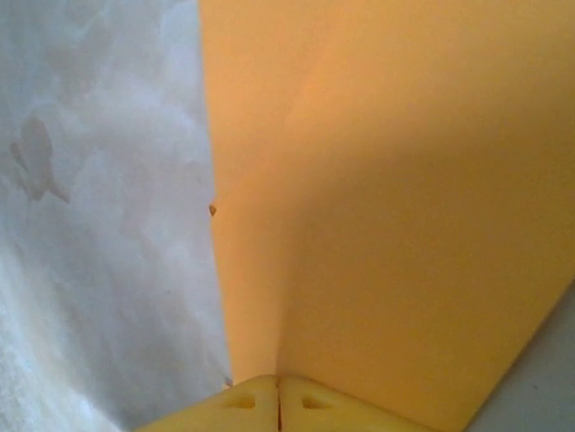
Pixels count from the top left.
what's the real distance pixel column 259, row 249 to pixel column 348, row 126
1.2 in.
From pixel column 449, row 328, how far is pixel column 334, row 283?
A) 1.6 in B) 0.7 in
B
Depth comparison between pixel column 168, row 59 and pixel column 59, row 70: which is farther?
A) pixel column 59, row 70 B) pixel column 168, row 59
A
